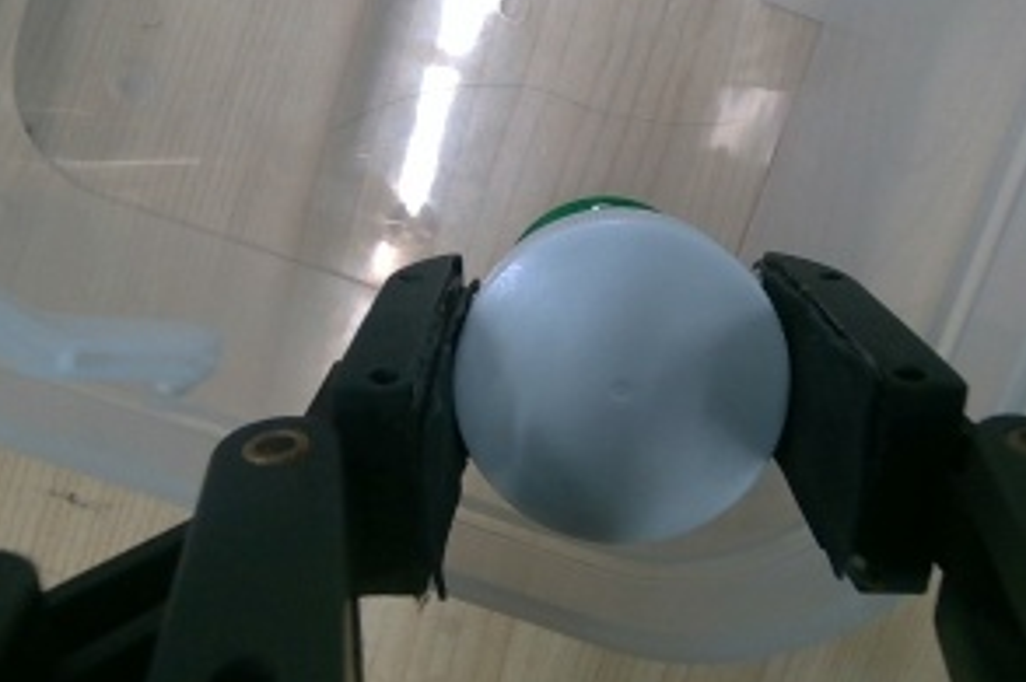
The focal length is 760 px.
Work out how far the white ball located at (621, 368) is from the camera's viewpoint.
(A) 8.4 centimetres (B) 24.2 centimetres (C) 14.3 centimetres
(A) 8.4 centimetres
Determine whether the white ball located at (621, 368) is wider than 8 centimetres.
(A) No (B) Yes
(A) No
